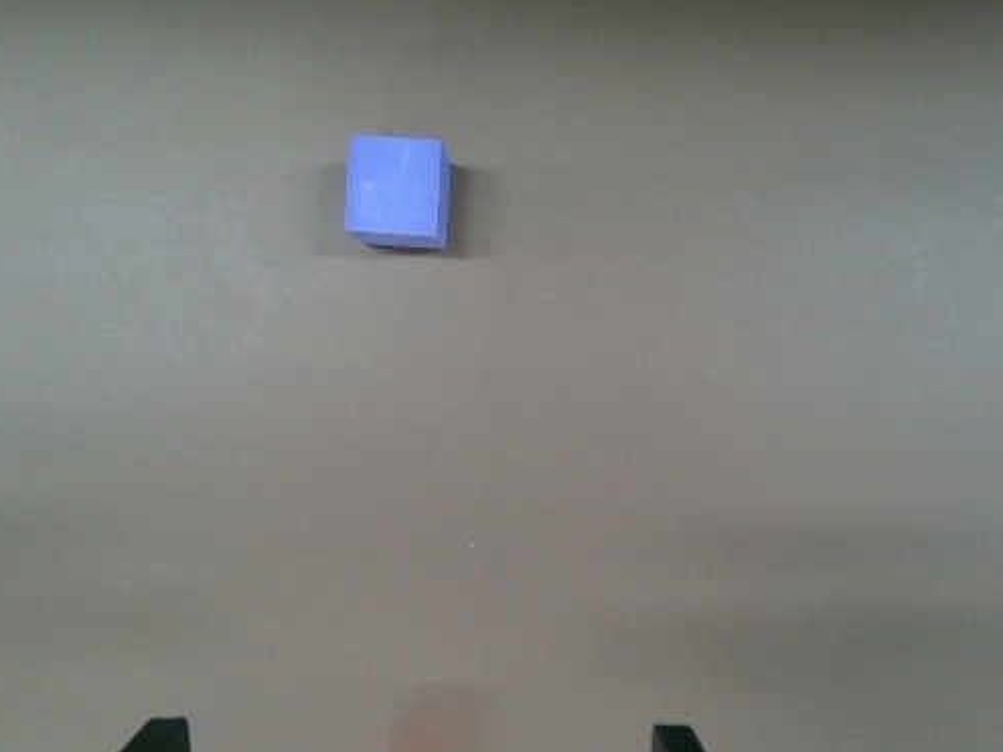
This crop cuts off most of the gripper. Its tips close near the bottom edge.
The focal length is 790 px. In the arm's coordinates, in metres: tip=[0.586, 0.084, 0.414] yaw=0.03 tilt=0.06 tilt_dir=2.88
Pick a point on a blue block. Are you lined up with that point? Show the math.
Blue block: at (400, 175)
Spot straight below the gripper: (493, 478)
Error right in the image ≈ -0.054 m
Error up in the image ≈ 0.203 m
Image right, in the arm's axes = (cos(yaw), sin(yaw)) = (cos(0.03), sin(0.03)) = (1.000, 0.030)
Image up, in the arm's axes = (-sin(yaw), cos(yaw)) = (-0.030, 1.000)
Move = error right * image right + error up * image up = -0.054 * (1.000, 0.030) + 0.203 * (-0.030, 1.000) = (-0.060, 0.201) m
Target = tip + move = (0.586, 0.084) + (-0.060, 0.201) = (0.526, 0.285) m
Distance to move = sqrt((-0.060)^2 + 0.201^2) = 0.210 m
Lined up (within 0.02 m)? 0.210 >= 0.02, so no
